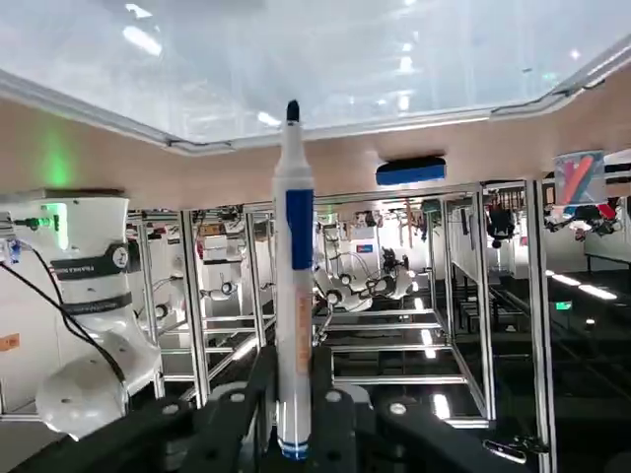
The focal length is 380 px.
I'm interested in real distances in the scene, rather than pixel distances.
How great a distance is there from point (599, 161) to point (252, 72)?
76.5 centimetres

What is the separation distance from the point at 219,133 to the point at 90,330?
547mm

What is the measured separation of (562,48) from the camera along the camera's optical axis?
0.613 ft

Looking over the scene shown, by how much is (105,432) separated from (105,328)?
68.3cm

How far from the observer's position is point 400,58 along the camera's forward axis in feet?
0.608

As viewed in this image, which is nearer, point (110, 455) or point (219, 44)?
point (110, 455)

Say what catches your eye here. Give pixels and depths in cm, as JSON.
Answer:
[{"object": "slim white marker", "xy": [295, 296], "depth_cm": 13.3}, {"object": "flat silver-framed whiteboard", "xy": [325, 58], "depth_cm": 17.8}]

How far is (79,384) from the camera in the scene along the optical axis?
0.612 metres

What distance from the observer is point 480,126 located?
1.260ft

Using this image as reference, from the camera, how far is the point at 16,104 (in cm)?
21.9

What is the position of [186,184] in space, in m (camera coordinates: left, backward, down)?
(0.227, -0.666, -0.100)

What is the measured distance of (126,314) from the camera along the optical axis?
71.7cm

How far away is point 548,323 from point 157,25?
132.5 cm

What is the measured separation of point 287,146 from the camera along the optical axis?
0.412 feet

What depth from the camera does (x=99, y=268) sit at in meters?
0.666

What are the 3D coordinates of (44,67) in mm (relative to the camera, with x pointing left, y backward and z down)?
(115, -160, -74)

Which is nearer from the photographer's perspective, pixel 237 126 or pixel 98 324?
pixel 237 126

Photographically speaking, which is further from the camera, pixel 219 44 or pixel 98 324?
pixel 98 324
